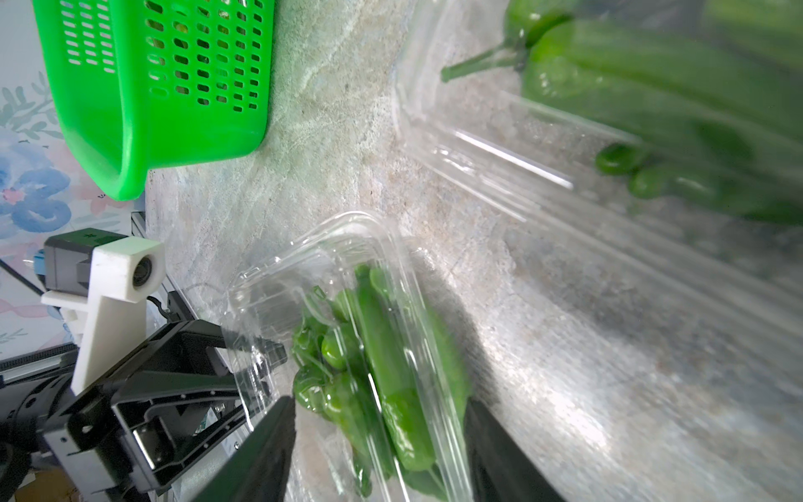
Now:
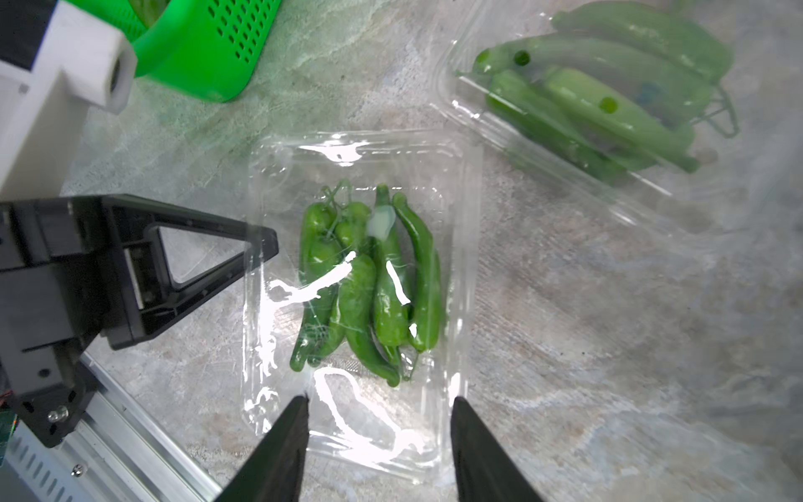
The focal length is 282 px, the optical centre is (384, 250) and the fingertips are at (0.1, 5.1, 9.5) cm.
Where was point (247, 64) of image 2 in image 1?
[256, 108]
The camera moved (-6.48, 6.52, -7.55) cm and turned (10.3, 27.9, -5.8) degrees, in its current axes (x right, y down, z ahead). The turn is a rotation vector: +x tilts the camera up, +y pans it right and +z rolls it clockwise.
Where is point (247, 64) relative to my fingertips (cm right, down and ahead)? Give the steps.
Match in image 1: (256, 108)
Lens distortion: small
Corrected for the turn = (256, 108) rotated by (-10.3, -27.9, 5.8) degrees = (70, 98)
Shift in x = 70 − 247 = -177 px
Pixels from centre = 70 − 384 = -314 px
Depth = (focal length × move right − pixels from centre × move ahead) ÷ shift = (282 × (-6.48) − (-314) × (-7.55)) ÷ (-177) = (-1827.36 − 2370.7) ÷ (-177) = -4198.06 ÷ (-177) = 23.7 cm
Right of the camera ≈ -11.5 cm
Down from the camera ≈ -14.7 cm
From the fingertips = (right, down, depth) − fingertips = (-11.5, -14.7, 23.7) − (0.1, 5.1, 9.5) = (-11.6, -19.8, 14.2) cm
Would the fingertips close on that exact spot? no
